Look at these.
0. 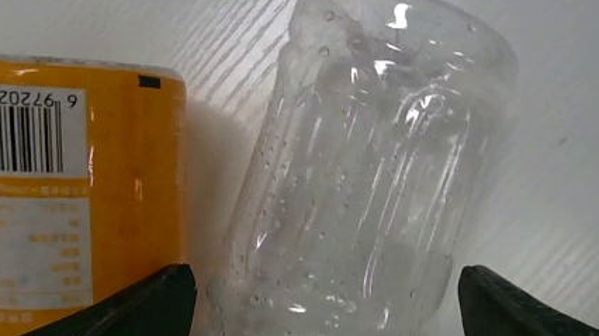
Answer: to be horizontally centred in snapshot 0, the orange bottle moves right.
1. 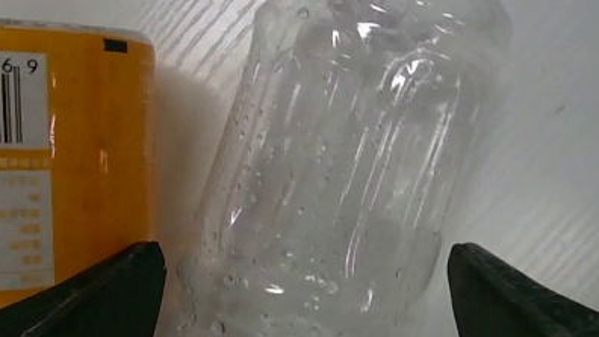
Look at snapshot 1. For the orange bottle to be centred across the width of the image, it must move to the right.
